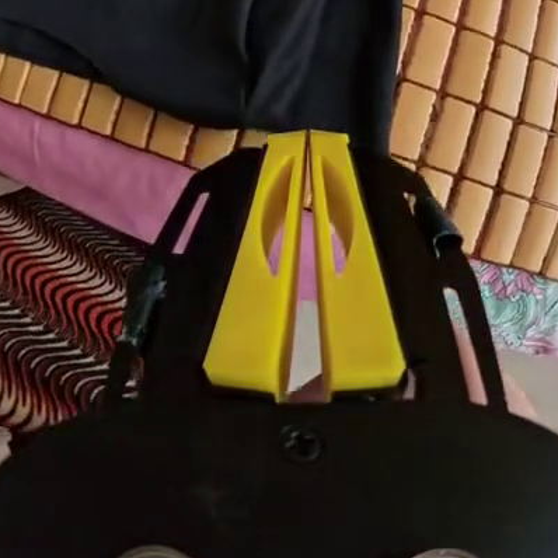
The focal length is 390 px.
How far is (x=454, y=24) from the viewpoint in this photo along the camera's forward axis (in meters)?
0.16

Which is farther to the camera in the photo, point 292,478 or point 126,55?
point 126,55

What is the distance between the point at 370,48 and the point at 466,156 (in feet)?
0.24

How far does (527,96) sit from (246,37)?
0.15 meters

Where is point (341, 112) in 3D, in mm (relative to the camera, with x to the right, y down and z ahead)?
(30, -79, 176)

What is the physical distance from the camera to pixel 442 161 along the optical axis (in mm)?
181

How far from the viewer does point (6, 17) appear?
0.17 metres

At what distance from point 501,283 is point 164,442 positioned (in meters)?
0.21

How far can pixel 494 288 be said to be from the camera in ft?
0.69

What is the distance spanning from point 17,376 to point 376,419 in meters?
0.29

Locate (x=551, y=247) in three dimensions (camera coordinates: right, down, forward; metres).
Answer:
(0.153, -0.007, 0.193)

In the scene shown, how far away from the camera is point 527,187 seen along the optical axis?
7.13 inches

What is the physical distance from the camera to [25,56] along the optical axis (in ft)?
0.59

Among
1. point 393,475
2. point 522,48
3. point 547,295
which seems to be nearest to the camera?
point 393,475

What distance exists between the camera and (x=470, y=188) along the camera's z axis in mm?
184

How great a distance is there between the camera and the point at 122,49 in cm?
17.0

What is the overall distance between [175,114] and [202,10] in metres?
0.05

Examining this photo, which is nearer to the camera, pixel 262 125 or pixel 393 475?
pixel 393 475

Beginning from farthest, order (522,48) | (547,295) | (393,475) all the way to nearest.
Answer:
(547,295) > (522,48) > (393,475)

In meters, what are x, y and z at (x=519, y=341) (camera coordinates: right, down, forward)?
(0.156, 0.052, 0.241)

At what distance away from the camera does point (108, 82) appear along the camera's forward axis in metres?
0.18
